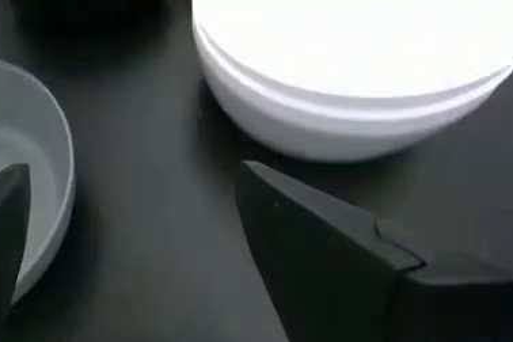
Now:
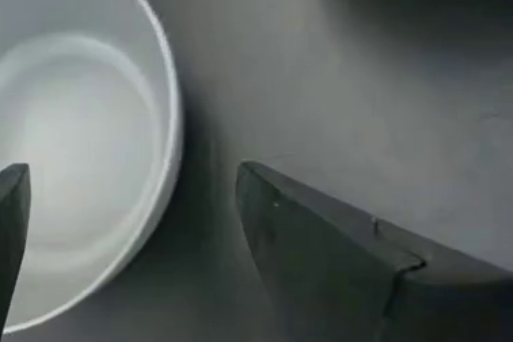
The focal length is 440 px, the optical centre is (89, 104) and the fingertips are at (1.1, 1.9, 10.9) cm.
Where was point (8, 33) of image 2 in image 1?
out of view
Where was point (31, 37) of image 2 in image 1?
out of view
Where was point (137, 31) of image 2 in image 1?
[53, 137]
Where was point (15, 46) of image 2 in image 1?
out of view
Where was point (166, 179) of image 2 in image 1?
[51, 240]
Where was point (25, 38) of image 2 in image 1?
out of view
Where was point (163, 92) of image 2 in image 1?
[63, 177]
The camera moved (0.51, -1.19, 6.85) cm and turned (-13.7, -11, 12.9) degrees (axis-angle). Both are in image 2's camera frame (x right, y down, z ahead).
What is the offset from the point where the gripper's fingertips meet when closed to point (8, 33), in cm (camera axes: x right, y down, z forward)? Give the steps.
Same point in image 1: out of view, so can't triangulate
Depth ~ 23.8 cm
Right of the camera = (x - centre x) * depth / focal length = (8 - 89) * 23.8 / 440 = -4.4 cm
Down from the camera = (y - centre y) * depth / focal length = (33 - 104) * 23.8 / 440 = -3.8 cm
Offset = (right, down, depth) - fingertips = (-4.4, -3.8, 23.8) - (1.1, 1.9, 10.9) = (-5.5, -5.7, 12.9) cm
Between the fingers? no
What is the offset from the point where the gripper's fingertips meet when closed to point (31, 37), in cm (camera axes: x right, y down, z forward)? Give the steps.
Same point in image 1: out of view, so can't triangulate
Depth ~ 24.2 cm
Right of the camera = (x - centre x) * depth / focal length = (31 - 89) * 24.2 / 440 = -3.2 cm
Down from the camera = (y - centre y) * depth / focal length = (37 - 104) * 24.2 / 440 = -3.7 cm
Offset = (right, down, depth) - fingertips = (-3.2, -3.7, 24.2) - (1.1, 1.9, 10.9) = (-4.3, -5.6, 13.3) cm
Between the fingers? no
